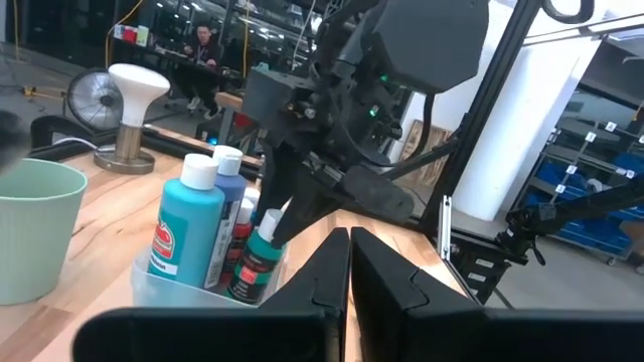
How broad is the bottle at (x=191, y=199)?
4.7 cm.
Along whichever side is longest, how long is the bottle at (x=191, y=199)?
11.1 cm.
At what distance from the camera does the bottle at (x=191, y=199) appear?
25.9 cm.
